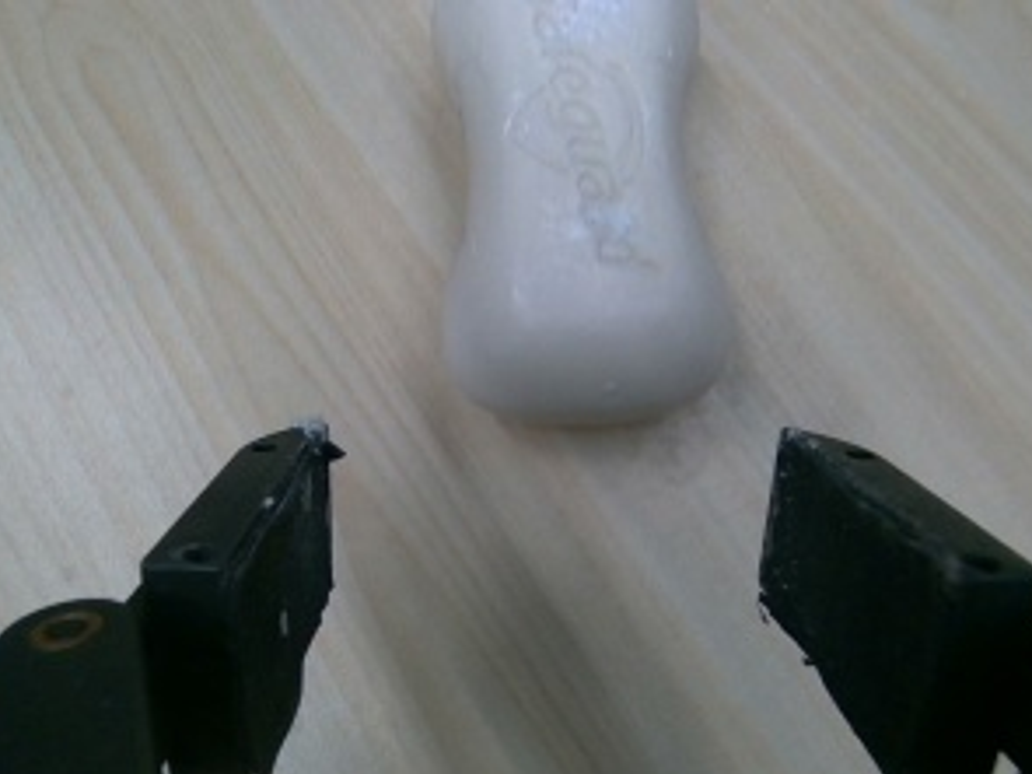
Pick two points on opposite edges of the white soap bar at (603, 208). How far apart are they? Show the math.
Real size: about 3.8 cm
Opposite edges: (465, 213), (689, 206)
Apparent size = sqrt((689 - 465)^2 + (213 - 206)^2) = 224 px
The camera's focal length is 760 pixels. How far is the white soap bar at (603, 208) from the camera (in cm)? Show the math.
Depth = focal length * real size / apparent size = 760 * 3.8 / 224 = 12.9 cm
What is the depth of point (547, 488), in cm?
14.7
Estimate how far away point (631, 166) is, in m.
0.128
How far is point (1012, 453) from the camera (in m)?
0.151
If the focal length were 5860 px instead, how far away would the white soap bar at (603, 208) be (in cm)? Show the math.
Depth = focal length * real size / apparent size = 5860 * 3.8 / 224 = 99.4 cm
